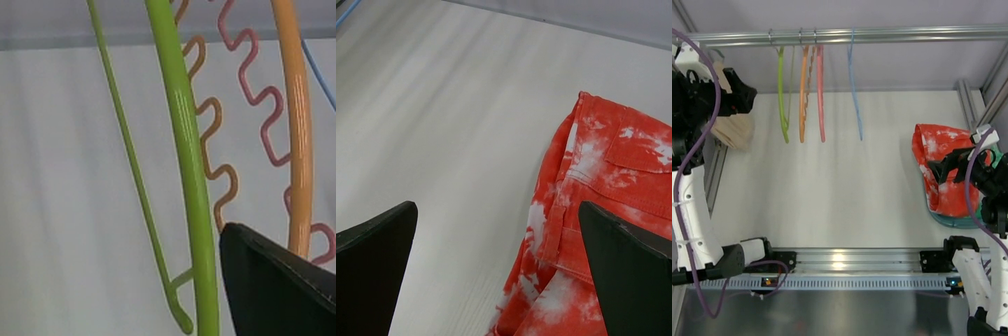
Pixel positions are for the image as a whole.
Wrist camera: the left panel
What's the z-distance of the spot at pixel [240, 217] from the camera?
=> ~71.5 centimetres
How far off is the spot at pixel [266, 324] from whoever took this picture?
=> ~11.9 centimetres
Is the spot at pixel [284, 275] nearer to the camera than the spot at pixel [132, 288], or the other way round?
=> the spot at pixel [284, 275]
